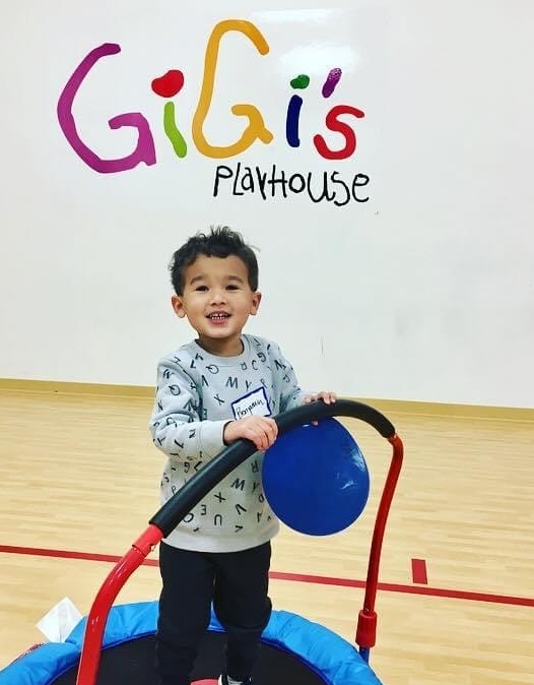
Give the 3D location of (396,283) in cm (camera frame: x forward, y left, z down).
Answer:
(421, -88, -40)

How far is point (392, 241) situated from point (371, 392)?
3.44ft

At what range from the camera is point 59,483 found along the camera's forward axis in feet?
9.70

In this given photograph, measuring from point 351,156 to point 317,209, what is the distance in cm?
42

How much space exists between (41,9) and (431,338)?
3586 millimetres

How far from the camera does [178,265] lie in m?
1.29

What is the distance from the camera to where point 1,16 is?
4456mm

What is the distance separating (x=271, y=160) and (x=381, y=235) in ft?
2.96

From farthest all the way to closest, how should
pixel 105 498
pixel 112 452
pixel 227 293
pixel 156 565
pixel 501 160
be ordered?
pixel 501 160 → pixel 112 452 → pixel 105 498 → pixel 156 565 → pixel 227 293

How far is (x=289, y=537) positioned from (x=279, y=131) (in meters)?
2.79

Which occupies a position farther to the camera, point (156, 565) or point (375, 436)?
point (375, 436)

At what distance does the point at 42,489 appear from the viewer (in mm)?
2877

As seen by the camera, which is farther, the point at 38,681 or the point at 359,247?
the point at 359,247

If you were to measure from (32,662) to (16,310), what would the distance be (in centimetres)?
363

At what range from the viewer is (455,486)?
3.02m

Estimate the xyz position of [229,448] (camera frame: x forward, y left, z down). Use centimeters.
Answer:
(97, 6, 17)

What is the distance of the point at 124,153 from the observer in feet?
14.5

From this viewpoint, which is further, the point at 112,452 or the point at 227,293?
the point at 112,452

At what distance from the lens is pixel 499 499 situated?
9.39ft

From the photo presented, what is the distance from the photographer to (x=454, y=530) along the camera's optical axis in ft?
8.38

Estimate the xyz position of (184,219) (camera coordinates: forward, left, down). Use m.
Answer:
(4.40, 0.59, -0.87)

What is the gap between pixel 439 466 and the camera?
3.28 metres

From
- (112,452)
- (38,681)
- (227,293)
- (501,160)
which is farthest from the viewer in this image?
(501,160)
